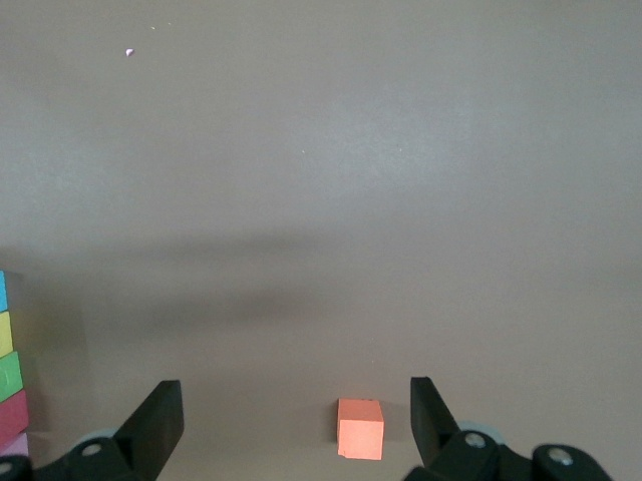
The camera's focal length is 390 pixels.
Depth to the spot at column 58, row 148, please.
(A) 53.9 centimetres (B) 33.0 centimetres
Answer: (A)
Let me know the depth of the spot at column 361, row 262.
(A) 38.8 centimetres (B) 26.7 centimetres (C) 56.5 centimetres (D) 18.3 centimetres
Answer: (C)
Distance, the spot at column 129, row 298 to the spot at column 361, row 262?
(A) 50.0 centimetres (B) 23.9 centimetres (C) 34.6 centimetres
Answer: (C)
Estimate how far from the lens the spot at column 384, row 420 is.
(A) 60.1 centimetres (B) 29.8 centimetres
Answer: (A)
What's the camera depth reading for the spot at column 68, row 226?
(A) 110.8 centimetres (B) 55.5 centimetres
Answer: (B)
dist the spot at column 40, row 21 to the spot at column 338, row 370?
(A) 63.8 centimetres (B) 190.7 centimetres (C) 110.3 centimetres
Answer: (A)
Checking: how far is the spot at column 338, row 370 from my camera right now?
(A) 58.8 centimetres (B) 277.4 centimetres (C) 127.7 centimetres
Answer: (A)
